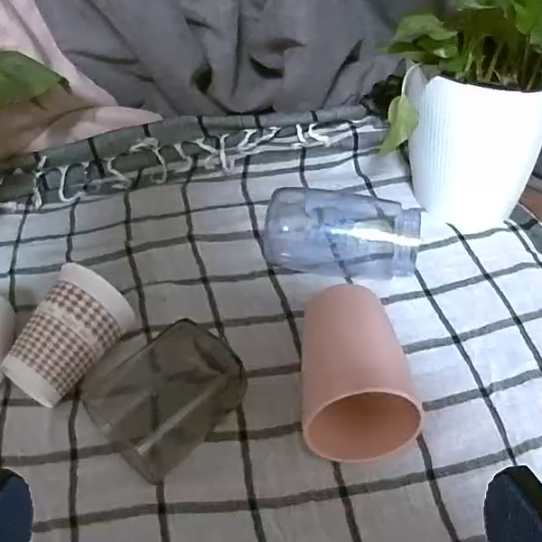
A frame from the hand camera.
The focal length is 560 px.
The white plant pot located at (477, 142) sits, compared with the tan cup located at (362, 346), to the right in the photo.
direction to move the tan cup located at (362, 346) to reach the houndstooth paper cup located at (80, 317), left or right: left
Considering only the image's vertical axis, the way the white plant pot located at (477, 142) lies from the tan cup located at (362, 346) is up.
